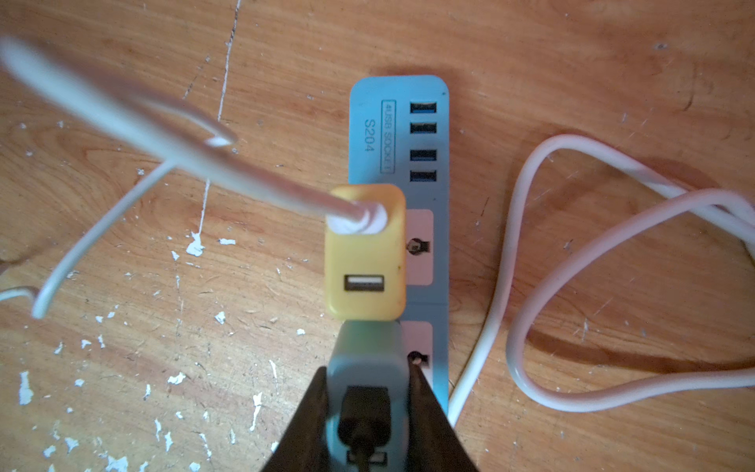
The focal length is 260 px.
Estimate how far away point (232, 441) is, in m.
0.160
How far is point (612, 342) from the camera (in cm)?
14.9
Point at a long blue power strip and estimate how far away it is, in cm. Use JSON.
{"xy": [368, 122], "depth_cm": 13.1}
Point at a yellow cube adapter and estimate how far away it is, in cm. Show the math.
Location: (366, 266)
Endpoints: (324, 252), (406, 252)
Span in pixels = 406 - 324 = 82 px
Actual span: about 2.8 cm
Distance from the camera = focal length * actual span / span in pixels = 260 * 2.8 / 82 = 8.9 cm
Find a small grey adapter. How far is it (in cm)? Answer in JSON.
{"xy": [368, 359], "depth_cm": 8.0}
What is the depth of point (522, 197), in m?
0.147
